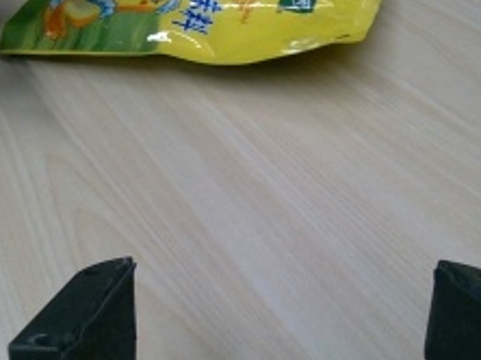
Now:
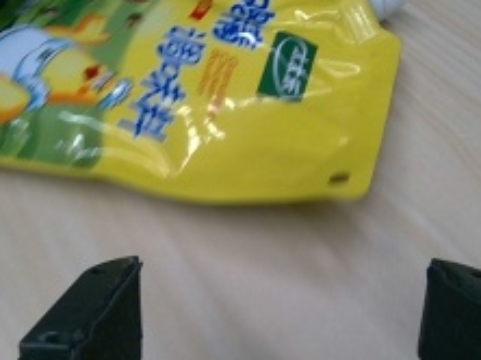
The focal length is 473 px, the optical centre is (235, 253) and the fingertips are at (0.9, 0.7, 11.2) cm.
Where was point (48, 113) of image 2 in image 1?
[116, 19]
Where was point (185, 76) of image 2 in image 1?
out of view
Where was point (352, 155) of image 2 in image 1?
[351, 27]
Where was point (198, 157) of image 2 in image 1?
[233, 42]
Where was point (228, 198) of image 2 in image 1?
[256, 60]
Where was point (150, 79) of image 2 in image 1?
out of view
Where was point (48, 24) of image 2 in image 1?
out of view
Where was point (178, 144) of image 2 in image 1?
[218, 35]
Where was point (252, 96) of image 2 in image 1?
[275, 3]
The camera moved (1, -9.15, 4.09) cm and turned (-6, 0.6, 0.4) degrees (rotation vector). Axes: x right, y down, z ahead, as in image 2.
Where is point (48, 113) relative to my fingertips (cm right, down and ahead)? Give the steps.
In image 1: (116, 19)
Lens distortion: small
Corrected for the turn = (116, 19) rotated by (6, -0.6, -0.4) degrees = (101, -46)
Shift in y = -46 - 113 = -159 px
Pixels from centre = -46 - 253 = -299 px
Depth = (focal length × move down - pixels from centre × move ahead) / shift = (473 × (-9.15) - (-299) × 4.09) / (-159) = (-4327.95 - (-1222.91)) / (-159) = -3105.04 / (-159) = 19.5 cm
Right of the camera = (x - centre x) × depth / focal length = (48 - 235) × 19.5 / 473 = -7.7 cm
Down from the camera = (y - centre y) × depth / focal length = (113 - 253) × 19.5 / 473 = -5.8 cm
Offset = (right, down, depth) - fingertips = (-7.7, -5.8, 19.5) - (0.9, 0.7, 11.2) = (-8.6, -6.5, 8.3) cm
Is that point where the fingertips would close? no
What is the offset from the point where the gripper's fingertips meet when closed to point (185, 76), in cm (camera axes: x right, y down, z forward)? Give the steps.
In image 1: out of view, so can't triangulate
Depth ≈ 19.5 cm
Right of the camera = (x - centre x) × depth / focal length = (185 - 235) × 19.5 / 473 = -2.1 cm
Down from the camera = (y - centre y) × depth / focal length = (76 - 253) × 19.5 / 473 = -7.3 cm
Offset = (right, down, depth) - fingertips = (-2.1, -7.3, 19.5) - (0.9, 0.7, 11.2) = (-3.0, -8.0, 8.3) cm
Is that point where the fingertips would close? no
